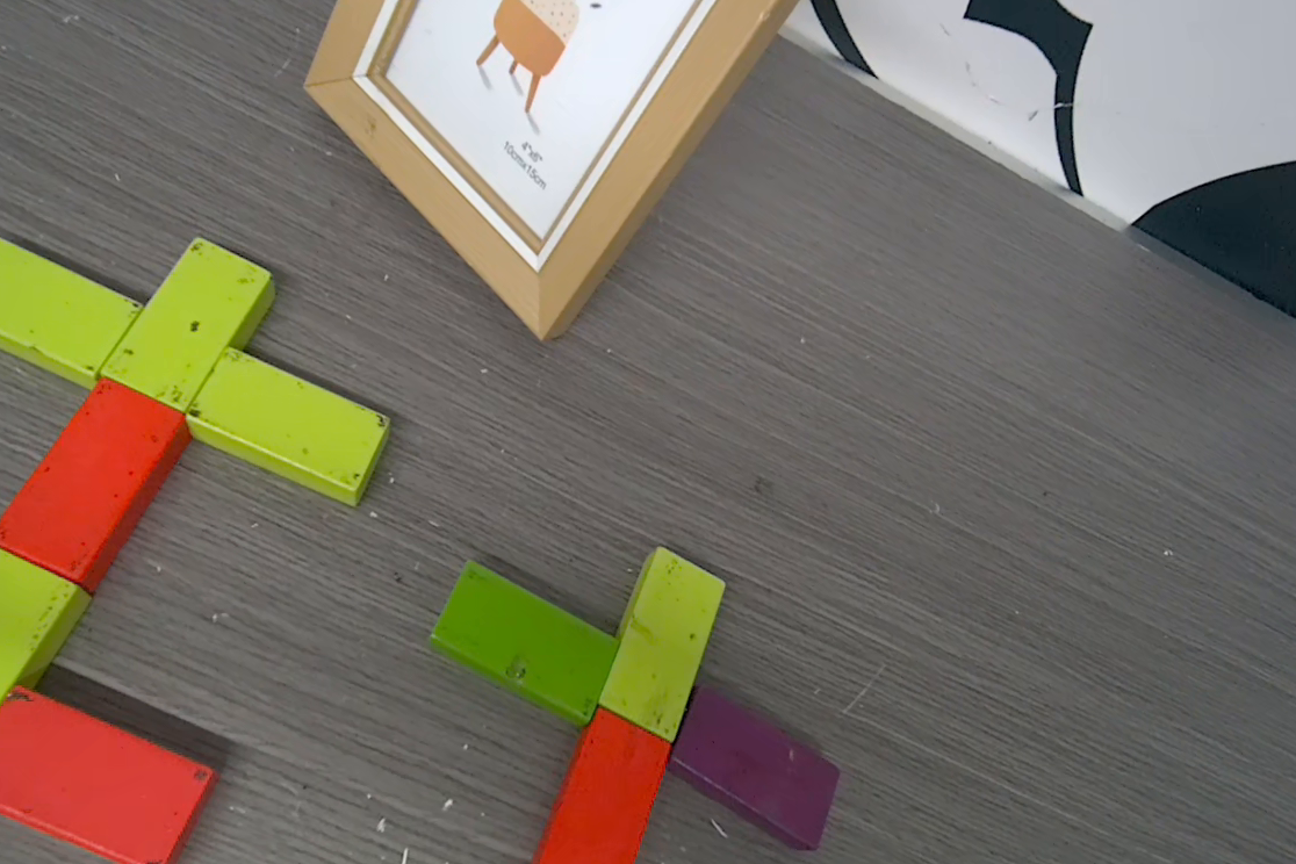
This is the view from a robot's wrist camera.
* **larger camera distance the red block at x=59, y=770 or the purple block at x=740, y=761:** purple block
* **longest side of the purple block at x=740, y=761 (inches):** 2
